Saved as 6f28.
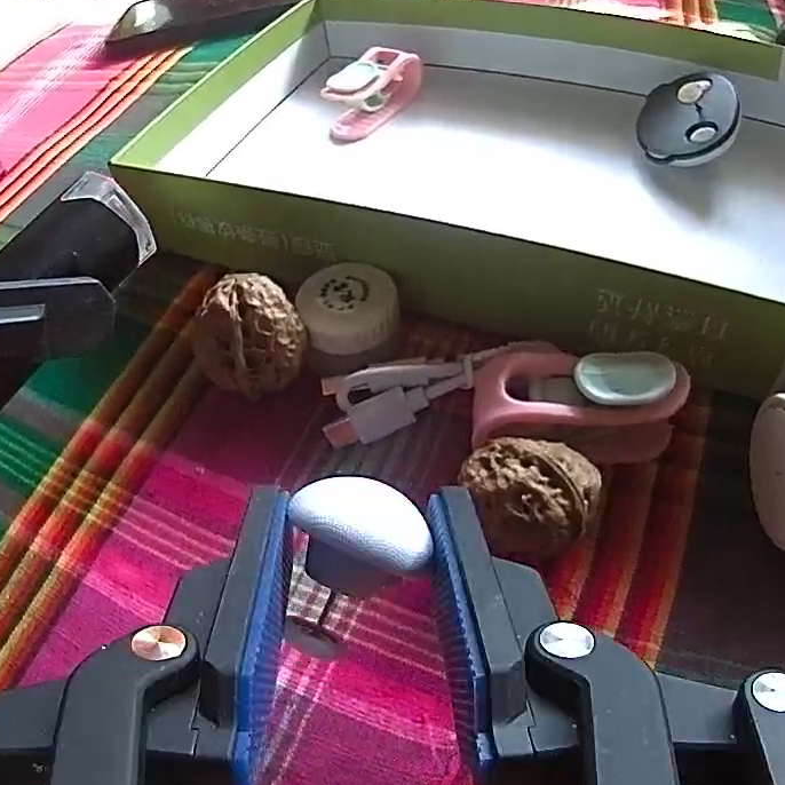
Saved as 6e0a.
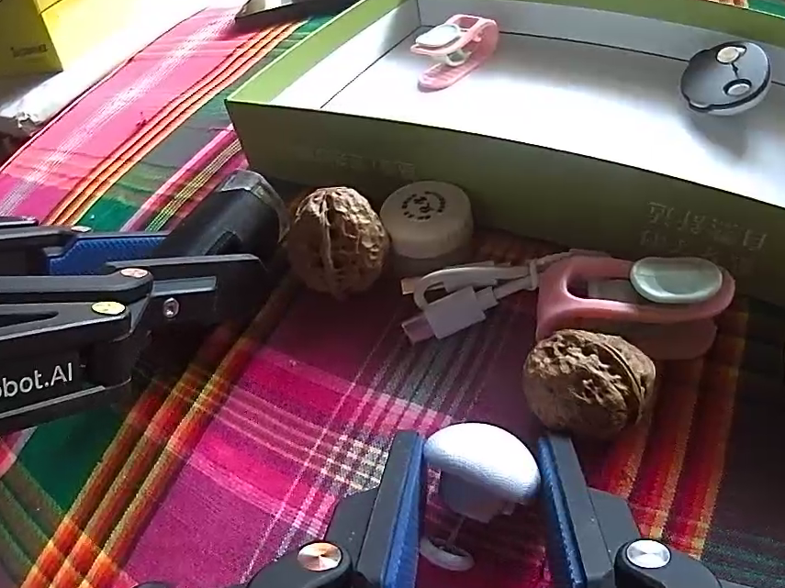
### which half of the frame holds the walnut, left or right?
right

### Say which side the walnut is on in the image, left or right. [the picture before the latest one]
left

